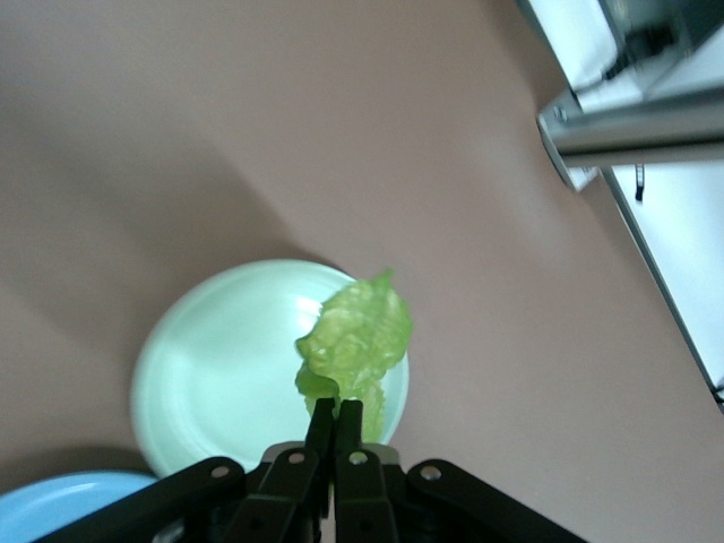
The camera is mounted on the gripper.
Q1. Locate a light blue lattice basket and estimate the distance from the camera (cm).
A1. I don't see any light blue lattice basket in this image.

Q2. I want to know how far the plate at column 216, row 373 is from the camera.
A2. The plate at column 216, row 373 sits about 32.0 centimeters away.

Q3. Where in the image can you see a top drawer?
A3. I don't see any top drawer in this image.

